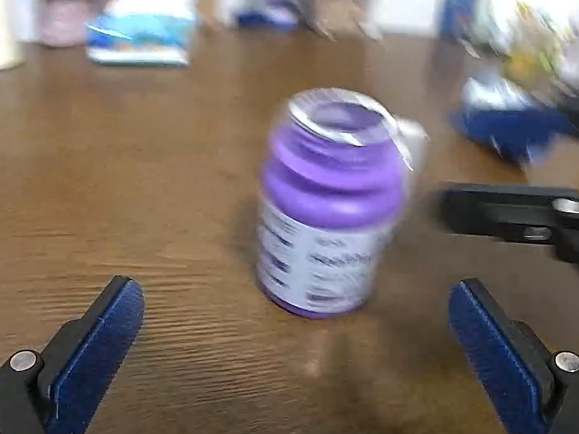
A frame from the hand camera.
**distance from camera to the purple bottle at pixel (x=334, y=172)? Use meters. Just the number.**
0.150

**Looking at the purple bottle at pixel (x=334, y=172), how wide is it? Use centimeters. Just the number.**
6.0

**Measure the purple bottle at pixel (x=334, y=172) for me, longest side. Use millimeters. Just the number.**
111

